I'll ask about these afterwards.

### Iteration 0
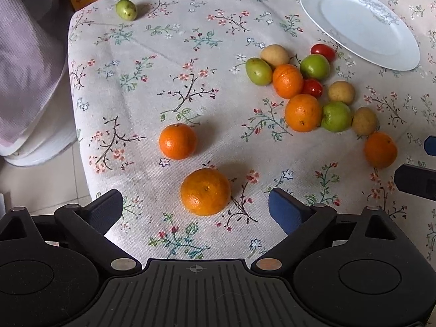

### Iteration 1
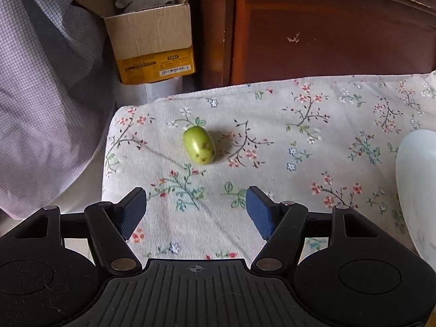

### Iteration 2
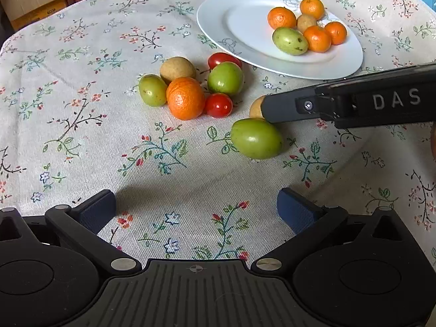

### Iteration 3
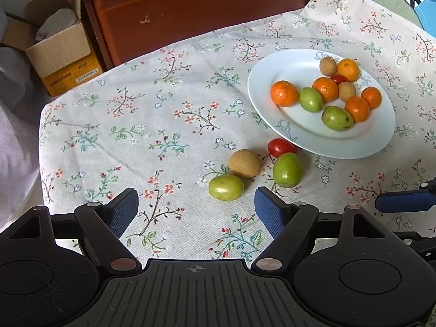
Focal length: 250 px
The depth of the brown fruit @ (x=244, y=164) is 0.220 metres.
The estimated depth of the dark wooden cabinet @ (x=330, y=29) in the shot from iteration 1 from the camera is 0.227 metres.
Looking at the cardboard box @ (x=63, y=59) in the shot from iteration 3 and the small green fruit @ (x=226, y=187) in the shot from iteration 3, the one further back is the cardboard box.
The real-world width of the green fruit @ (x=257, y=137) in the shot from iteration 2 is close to 0.034 metres.
